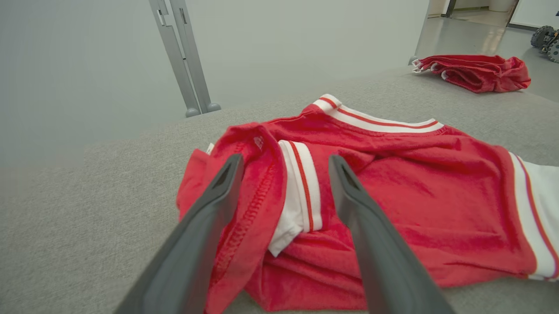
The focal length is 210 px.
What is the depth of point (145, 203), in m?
0.200
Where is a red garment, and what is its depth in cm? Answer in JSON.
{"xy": [484, 73], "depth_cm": 34.0}
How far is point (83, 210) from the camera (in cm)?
19.8
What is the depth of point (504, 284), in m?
0.137
